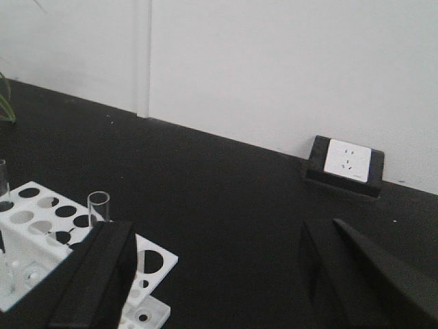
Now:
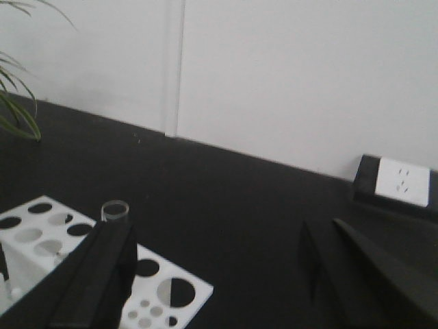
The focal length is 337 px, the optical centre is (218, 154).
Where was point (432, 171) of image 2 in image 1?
[372, 150]
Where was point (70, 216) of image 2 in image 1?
[57, 200]
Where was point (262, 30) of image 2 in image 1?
[227, 20]
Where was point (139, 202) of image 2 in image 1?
[114, 182]
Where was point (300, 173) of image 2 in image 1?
[261, 153]
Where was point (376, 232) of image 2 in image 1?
[321, 204]
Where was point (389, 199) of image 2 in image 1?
[335, 176]
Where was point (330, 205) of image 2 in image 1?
[285, 182]
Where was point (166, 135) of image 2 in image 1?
[138, 116]
